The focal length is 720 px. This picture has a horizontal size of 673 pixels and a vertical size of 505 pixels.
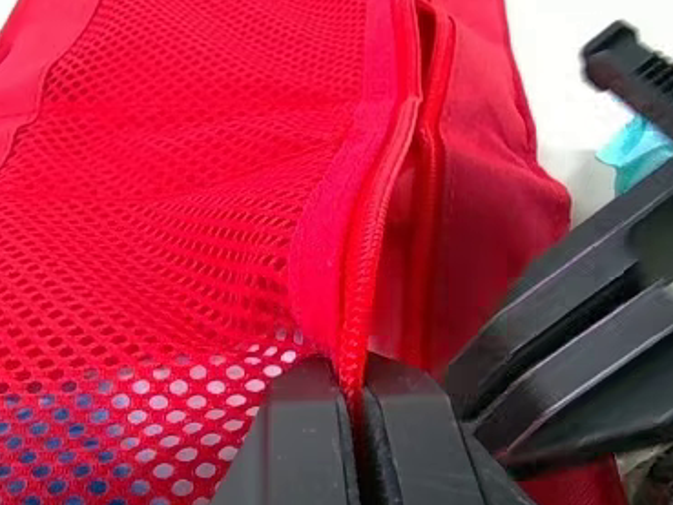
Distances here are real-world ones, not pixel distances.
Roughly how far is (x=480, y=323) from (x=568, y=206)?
0.187 feet

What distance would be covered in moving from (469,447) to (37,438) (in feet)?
0.235

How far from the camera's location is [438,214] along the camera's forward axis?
163mm

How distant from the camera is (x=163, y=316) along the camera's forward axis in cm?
12.7

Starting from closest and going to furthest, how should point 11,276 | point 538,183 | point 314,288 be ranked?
point 314,288
point 11,276
point 538,183

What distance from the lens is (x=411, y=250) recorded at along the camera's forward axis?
153mm

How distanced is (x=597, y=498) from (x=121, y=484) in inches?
3.46

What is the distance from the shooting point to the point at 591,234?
13.5cm

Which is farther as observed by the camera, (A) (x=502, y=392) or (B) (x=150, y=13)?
(B) (x=150, y=13)

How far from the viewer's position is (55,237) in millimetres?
152

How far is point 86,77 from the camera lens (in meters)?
0.197

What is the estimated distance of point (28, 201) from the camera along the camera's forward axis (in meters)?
0.165

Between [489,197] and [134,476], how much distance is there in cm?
10.8

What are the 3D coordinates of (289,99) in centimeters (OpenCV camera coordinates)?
(-1.3, -4.1, 19.5)

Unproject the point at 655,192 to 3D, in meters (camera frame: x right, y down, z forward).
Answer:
(0.057, -0.010, 0.133)

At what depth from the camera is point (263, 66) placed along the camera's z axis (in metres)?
0.204

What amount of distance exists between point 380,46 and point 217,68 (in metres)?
0.047

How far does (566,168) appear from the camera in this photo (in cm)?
20.6

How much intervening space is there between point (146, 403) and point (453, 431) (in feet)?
0.190

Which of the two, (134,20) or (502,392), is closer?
(502,392)

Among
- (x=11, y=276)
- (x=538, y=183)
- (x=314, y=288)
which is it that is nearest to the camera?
(x=314, y=288)

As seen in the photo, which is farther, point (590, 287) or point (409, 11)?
point (409, 11)

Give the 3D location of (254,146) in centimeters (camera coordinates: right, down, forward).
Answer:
(-2.0, -2.6, 17.9)
